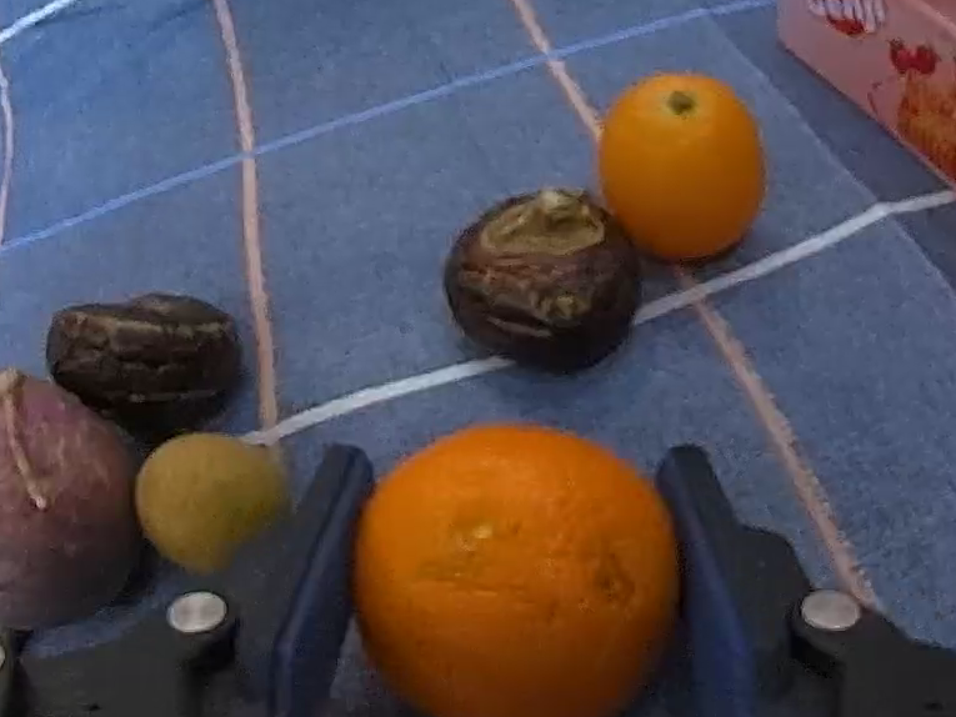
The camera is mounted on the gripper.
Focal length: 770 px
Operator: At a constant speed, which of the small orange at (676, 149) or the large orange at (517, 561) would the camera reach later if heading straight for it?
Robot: The small orange
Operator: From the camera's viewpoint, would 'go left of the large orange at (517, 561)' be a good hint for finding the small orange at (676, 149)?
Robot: No
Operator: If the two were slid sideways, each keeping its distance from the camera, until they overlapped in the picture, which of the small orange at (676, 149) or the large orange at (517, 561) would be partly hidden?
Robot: The small orange
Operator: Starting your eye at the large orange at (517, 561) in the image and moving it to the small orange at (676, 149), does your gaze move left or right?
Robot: Right
